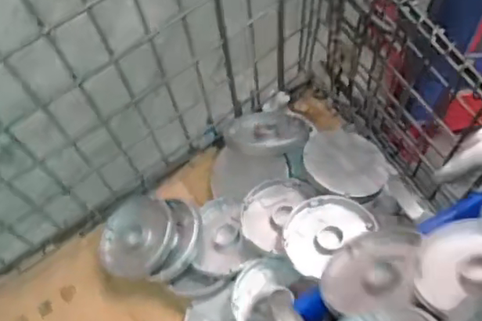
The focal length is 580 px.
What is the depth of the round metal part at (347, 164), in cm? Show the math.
Endpoints: (303, 165), (391, 165)
Real span ≈ 14.0 cm
Apparent span = 391 − 303 = 88 px
Distance from the camera = focal length × real span / apparent span = 580 × 14.0 / 88 = 92.3 cm
